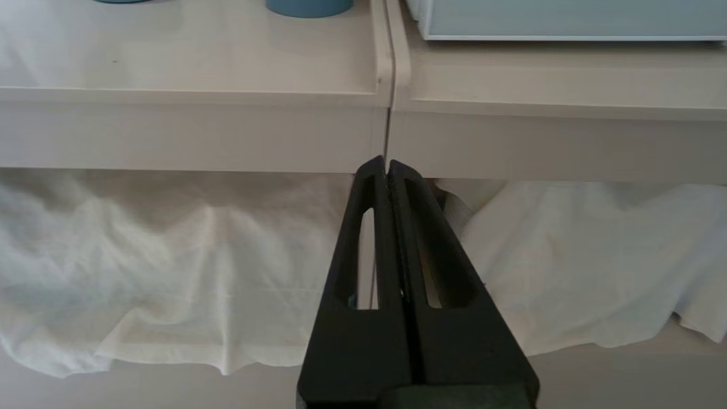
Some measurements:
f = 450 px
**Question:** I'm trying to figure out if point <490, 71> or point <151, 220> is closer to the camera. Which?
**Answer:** point <490, 71>

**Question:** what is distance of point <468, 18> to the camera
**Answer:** approx. 0.473 meters

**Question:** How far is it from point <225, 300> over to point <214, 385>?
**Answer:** approx. 0.227 meters

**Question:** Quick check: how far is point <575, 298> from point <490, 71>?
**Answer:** approx. 0.475 meters

